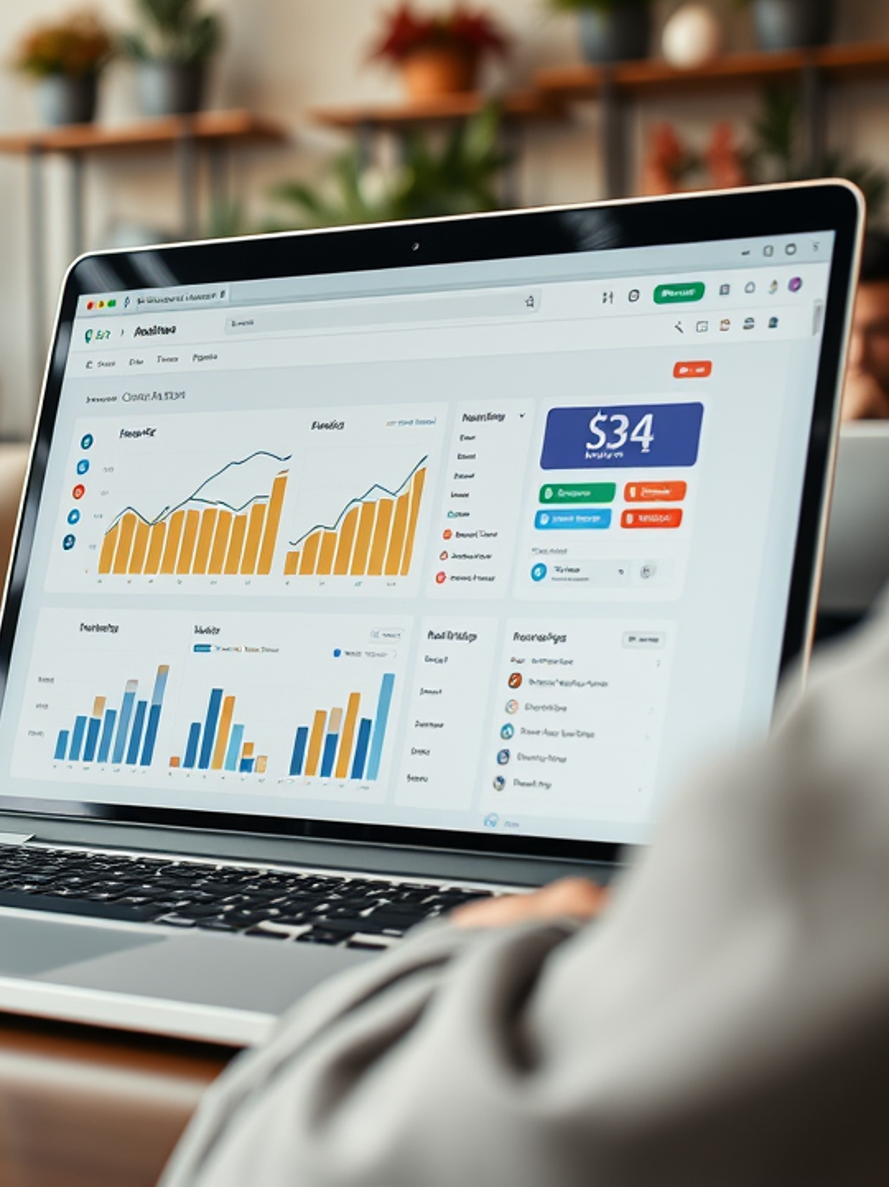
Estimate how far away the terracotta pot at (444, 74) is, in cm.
403.5
